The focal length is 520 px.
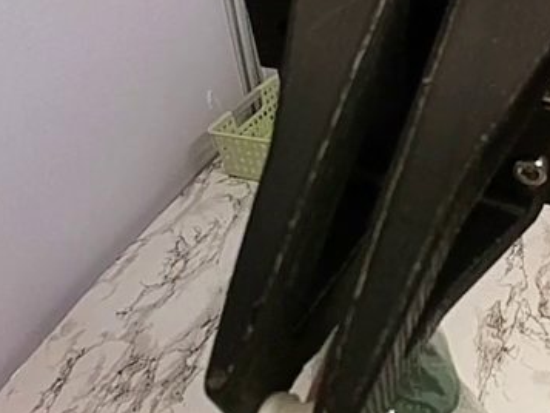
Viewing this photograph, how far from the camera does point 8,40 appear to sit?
523 millimetres

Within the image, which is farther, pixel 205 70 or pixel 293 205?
pixel 205 70

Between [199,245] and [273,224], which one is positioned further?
[199,245]

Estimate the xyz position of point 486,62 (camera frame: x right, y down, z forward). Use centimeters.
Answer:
(2.7, -1.9, 6.2)

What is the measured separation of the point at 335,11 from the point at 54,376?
0.599 m

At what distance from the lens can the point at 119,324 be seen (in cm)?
60.6

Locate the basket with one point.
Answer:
(242,136)

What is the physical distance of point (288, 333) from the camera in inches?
2.76

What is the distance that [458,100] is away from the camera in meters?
0.062

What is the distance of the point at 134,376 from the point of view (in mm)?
538

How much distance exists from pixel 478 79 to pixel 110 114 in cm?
67.5

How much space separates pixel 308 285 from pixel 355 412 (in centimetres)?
2.0

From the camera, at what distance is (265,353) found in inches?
2.54

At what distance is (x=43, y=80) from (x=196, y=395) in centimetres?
39.7

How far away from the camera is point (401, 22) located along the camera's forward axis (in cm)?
7.4

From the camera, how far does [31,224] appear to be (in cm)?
59.5

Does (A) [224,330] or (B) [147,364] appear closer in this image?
(A) [224,330]

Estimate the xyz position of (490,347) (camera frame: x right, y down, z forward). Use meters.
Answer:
(0.211, 0.143, 0.472)
